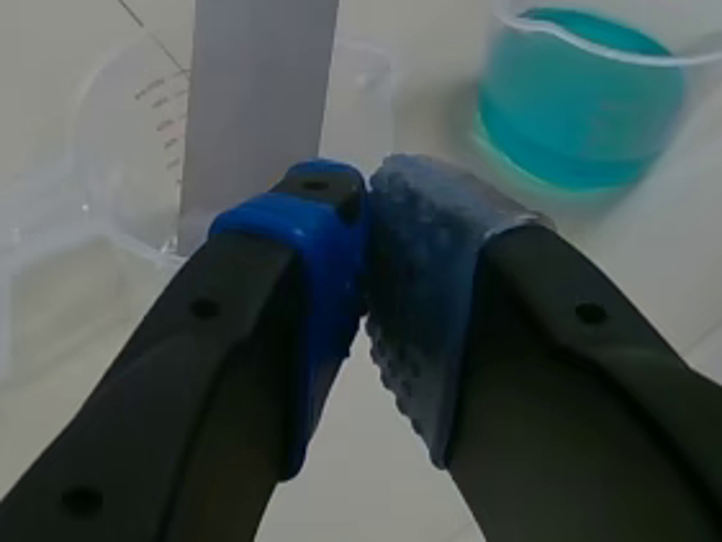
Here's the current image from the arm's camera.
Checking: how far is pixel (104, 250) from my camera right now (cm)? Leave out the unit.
36.4

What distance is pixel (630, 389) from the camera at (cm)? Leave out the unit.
8.3

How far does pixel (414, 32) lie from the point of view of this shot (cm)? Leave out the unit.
43.4

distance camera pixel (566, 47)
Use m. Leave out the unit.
0.342

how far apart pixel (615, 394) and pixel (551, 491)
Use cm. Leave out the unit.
1.6

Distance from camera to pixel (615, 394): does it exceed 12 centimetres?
no

